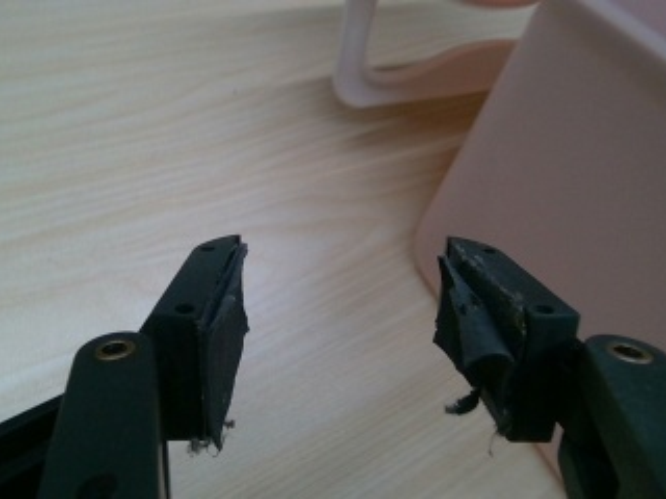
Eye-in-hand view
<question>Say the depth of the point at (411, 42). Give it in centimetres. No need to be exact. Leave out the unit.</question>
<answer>35</answer>
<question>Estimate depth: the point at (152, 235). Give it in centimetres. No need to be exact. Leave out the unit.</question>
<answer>20</answer>
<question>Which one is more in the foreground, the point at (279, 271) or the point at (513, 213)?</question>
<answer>point at (513, 213)</answer>
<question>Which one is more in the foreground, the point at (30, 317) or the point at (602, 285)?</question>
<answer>point at (602, 285)</answer>
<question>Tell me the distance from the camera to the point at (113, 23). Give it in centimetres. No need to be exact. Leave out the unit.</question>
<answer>29</answer>
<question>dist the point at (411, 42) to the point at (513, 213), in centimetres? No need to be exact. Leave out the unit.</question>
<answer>25</answer>
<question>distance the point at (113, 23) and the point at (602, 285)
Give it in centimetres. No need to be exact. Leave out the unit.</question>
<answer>31</answer>
